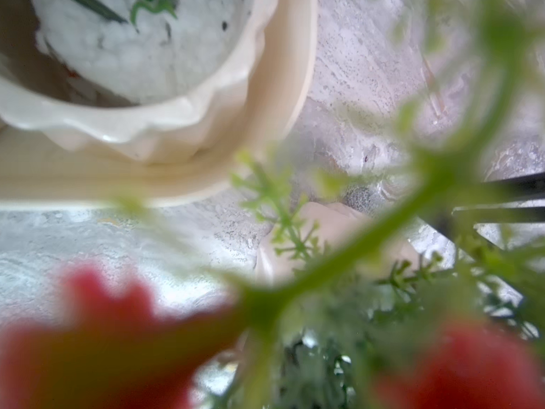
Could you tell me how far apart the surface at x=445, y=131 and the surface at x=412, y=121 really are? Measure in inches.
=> 1.6 inches
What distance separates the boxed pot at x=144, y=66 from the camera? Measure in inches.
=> 2.8 inches
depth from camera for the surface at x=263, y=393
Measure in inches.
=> 2.8 inches
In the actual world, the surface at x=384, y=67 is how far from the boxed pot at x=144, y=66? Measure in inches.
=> 6.8 inches
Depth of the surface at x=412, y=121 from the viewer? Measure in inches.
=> 7.5 inches
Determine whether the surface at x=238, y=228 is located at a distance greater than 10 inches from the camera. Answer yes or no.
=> No
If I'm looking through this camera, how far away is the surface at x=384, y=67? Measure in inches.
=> 7.0 inches
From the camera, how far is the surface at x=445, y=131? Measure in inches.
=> 8.1 inches
